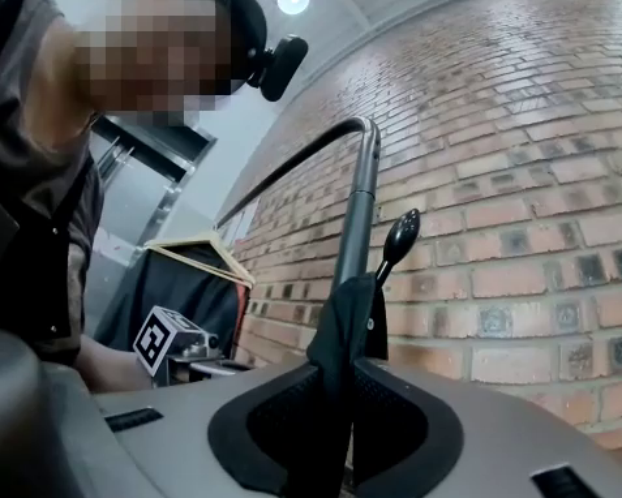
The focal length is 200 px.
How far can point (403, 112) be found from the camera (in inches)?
23.02

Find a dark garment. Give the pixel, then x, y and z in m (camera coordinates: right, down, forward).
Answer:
(180,293), at (-0.484, 0.159, 0.673)

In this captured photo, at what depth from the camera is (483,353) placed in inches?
7.50

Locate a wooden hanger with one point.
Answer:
[194, 248]

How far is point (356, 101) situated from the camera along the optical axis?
972 millimetres

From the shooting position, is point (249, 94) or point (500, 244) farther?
point (249, 94)

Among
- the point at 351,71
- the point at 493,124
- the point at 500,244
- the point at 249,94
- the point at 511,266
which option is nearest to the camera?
the point at 511,266

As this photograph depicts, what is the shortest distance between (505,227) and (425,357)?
25.5 cm

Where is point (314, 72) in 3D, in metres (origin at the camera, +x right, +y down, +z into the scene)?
(-0.058, -3.566, 3.268)

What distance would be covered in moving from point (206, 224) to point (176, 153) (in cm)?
175.2

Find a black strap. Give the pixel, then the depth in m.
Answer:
(338, 352), 0.098 m

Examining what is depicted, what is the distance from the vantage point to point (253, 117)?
3.09m

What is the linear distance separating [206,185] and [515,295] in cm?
297.9

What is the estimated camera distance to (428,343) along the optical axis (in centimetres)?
25.6

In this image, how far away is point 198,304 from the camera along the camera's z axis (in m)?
0.69

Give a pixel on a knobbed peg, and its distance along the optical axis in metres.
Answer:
(399,232), 0.125 metres

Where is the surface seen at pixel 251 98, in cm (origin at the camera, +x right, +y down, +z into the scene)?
(-117.7, -272.3, 313.1)

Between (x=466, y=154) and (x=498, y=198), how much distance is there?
15.1cm

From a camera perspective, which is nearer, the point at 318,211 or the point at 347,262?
the point at 347,262

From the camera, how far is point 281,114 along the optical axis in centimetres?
332.2

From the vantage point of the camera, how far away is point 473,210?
0.28m
